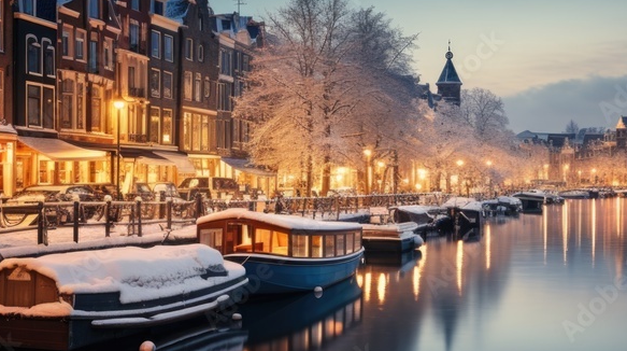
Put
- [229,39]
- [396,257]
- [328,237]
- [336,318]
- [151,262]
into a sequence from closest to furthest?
1. [151,262]
2. [336,318]
3. [328,237]
4. [396,257]
5. [229,39]

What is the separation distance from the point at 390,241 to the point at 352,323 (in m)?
21.4

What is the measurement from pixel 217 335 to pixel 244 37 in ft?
201

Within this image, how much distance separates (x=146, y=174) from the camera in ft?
207

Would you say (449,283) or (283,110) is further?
(283,110)

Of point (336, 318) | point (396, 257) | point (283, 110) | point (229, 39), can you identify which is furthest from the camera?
point (229, 39)

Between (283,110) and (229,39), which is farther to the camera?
(229,39)

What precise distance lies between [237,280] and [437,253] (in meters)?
26.2

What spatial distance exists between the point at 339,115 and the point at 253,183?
2485cm

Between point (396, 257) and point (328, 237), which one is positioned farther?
point (396, 257)

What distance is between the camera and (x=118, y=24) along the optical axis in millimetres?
58520

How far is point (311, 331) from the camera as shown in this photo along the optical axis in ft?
78.3

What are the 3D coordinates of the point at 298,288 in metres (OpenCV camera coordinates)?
(-0.52, 3.98, 29.32)

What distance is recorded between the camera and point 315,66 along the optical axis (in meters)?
55.9

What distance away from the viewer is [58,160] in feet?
168

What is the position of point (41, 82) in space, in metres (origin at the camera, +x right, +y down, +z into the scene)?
(-15.67, -5.34, 49.36)

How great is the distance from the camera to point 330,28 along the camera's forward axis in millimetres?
56405

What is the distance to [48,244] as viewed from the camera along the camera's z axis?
81.4 ft

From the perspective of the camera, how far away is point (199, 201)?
37.1 meters

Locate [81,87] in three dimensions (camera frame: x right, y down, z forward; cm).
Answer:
(-1463, -551, 5381)

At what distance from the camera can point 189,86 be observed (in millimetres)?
69316

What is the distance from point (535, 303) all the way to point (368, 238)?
17611 millimetres

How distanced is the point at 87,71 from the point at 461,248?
87.0 ft
